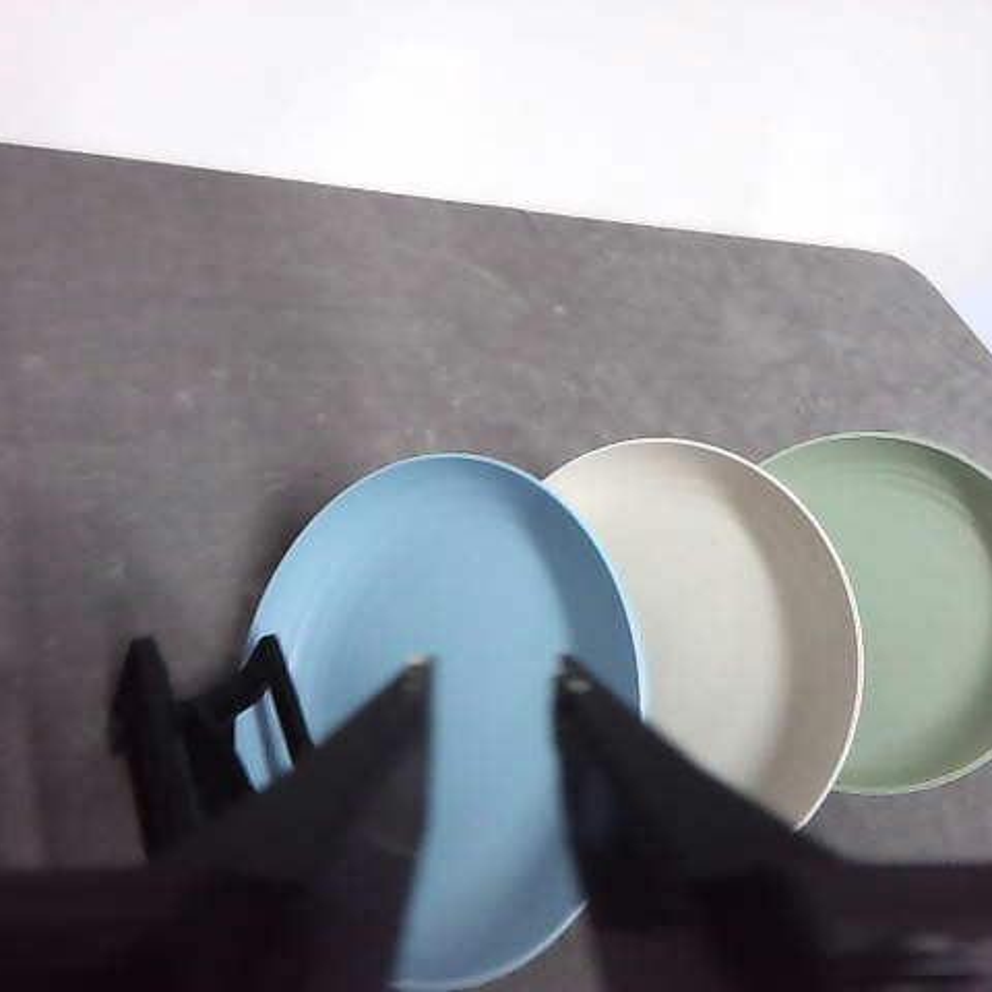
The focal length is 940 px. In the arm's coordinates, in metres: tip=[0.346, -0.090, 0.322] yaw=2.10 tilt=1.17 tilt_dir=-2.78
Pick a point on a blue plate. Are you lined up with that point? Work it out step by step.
Blue plate: pixel (437, 641)
Spot straight below the gripper: below the picture
Error right in the picture ~ 0.058 m
Error up in the picture ~ 0.168 m
Picture right, in the arm's axes = (cos(yaw), sin(yaw)) = (cos(2.10), sin(2.10)) = (-0.505, 0.863)
Picture up, in the arm's axes = (-sin(yaw), cos(yaw)) = (-0.863, -0.505)
Move = error right * picture right + error up * picture up = 0.058 * (-0.505, 0.863) + 0.168 * (-0.863, -0.505) = (-0.174, -0.035) m
Goal = tip + move = (0.346, -0.090) + (-0.174, -0.035) = (0.172, -0.125) m
Length of the move = sqrt((-0.174)**2 + (-0.035)**2) = 0.177 m
Lined up (within 0.02 m)? 0.177 >= 0.02, so no
